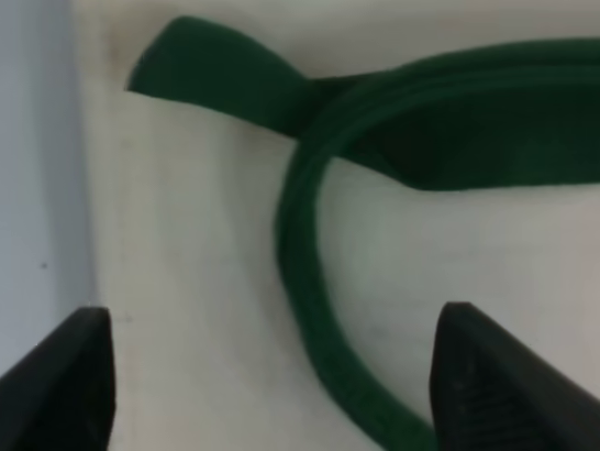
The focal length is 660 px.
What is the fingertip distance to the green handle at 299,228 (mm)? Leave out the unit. 120
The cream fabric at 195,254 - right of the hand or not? No.
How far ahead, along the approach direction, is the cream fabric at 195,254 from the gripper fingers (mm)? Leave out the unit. 120
